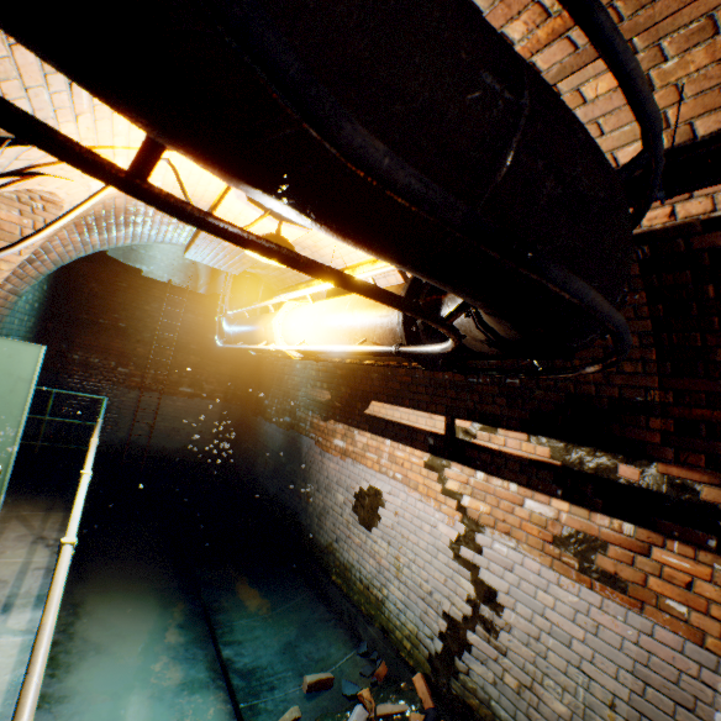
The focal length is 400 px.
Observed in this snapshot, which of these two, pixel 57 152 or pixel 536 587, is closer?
pixel 57 152

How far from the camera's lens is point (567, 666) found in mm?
2799

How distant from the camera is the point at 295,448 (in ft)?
24.3

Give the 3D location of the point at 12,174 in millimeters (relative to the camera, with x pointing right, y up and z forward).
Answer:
(-1970, 1050, 2254)

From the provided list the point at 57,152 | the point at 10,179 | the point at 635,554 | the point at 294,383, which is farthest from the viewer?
the point at 294,383

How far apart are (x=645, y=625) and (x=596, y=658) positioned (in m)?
0.44

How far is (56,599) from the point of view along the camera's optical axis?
1512 millimetres

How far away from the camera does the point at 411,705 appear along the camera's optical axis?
11.4ft

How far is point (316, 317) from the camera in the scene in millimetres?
3164

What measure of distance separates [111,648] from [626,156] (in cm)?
620

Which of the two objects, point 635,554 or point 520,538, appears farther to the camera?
point 520,538

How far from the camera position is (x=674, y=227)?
2.06 metres

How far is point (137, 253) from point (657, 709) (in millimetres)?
25849

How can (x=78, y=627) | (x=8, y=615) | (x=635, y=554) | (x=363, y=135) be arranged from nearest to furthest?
(x=363, y=135)
(x=635, y=554)
(x=8, y=615)
(x=78, y=627)

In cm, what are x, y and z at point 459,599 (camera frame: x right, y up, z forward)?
(93, -224, 365)

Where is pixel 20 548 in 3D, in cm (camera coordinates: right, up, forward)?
(-350, -194, 399)

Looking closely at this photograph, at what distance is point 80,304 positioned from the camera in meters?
8.88

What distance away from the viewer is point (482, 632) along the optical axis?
3.37 m

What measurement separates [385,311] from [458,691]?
3479mm

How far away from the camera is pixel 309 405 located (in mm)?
7197

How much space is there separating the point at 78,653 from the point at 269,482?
4.21 metres

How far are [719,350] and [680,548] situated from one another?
1.23m
